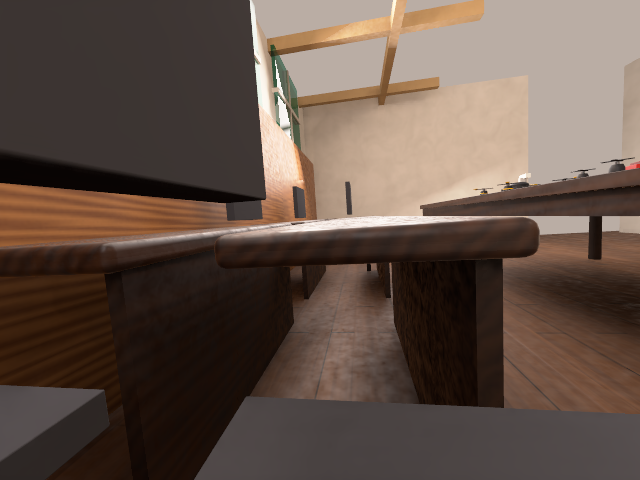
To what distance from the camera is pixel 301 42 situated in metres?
3.524

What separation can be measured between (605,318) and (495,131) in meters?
5.014

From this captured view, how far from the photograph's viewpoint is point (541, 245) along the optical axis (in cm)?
427.4

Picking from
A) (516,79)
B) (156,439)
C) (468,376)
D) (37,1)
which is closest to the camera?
(37,1)

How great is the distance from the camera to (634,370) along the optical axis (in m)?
1.036

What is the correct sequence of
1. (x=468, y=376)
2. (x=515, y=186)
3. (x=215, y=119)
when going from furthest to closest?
(x=515, y=186), (x=468, y=376), (x=215, y=119)

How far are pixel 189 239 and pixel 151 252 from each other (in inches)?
5.19

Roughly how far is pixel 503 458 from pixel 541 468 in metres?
0.024

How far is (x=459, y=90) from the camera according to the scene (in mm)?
5299

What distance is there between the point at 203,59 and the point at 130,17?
5.8cm

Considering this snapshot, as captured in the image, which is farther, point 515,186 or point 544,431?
point 515,186

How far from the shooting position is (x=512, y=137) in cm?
523.1

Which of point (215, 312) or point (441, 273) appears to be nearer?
point (441, 273)

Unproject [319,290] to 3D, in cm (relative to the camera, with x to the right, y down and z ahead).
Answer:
(-0.5, 49.2, 249.5)

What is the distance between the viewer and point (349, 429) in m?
0.238

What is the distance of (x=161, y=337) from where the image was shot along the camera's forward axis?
60.9 cm

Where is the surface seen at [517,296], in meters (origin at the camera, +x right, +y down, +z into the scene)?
(1.515, 0.433, 1.965)

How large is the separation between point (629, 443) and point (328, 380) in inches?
40.29

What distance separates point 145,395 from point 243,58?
674mm

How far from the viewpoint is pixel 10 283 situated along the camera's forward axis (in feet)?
2.392

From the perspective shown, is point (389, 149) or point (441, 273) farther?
point (389, 149)

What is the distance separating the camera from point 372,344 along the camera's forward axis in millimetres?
1386

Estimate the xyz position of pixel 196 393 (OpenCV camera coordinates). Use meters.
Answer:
(-0.348, 0.432, 0.722)
